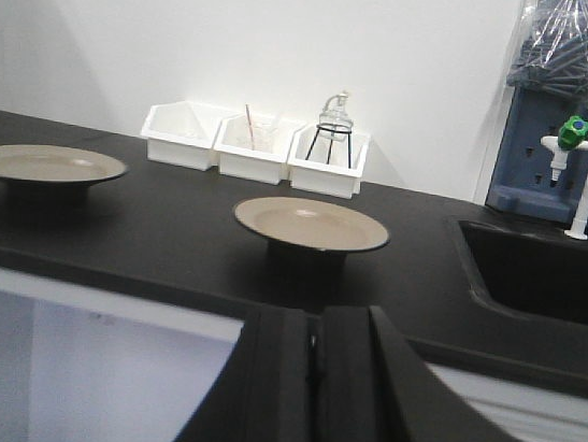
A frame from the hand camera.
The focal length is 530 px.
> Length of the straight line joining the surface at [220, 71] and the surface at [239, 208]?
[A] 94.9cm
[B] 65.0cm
B
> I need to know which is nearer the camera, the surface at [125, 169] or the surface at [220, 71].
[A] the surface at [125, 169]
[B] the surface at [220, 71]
A
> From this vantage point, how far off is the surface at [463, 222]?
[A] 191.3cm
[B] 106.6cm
B
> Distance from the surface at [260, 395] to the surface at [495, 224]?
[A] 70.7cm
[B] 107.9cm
B
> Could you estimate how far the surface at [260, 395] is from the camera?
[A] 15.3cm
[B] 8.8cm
B
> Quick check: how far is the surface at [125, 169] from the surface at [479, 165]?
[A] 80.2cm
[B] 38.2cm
A
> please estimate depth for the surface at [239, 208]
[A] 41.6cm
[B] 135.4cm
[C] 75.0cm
C
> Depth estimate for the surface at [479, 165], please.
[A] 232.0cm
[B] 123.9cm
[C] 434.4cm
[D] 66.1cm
B
